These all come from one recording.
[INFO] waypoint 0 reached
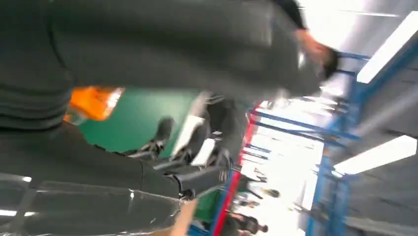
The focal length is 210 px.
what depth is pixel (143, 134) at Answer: 59 centimeters
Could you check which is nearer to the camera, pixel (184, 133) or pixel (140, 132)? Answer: Pixel (140, 132)
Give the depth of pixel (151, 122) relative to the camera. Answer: 61 centimeters
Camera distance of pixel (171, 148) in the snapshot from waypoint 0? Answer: 76 centimeters
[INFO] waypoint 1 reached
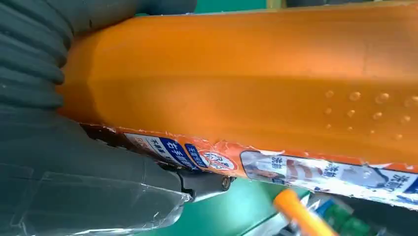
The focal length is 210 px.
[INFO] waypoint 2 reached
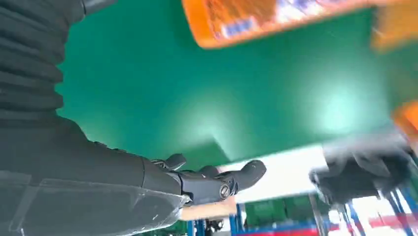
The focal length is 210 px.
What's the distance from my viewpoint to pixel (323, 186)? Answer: 72 centimeters
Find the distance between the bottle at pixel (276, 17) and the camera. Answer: 21 centimeters
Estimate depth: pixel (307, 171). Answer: 74 centimeters
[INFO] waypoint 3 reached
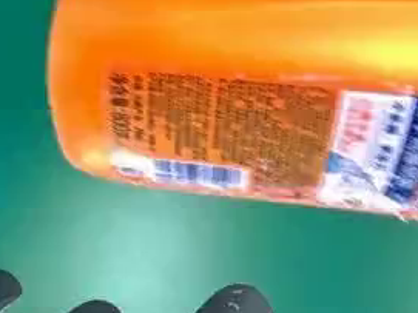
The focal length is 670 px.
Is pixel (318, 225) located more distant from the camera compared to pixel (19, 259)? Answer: No
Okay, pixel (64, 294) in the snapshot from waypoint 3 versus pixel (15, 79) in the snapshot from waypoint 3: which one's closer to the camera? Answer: Pixel (15, 79) in the snapshot from waypoint 3
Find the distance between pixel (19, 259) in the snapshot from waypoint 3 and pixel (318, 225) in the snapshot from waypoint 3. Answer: 20 centimeters
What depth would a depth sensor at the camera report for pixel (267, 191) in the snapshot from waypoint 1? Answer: 63 centimeters
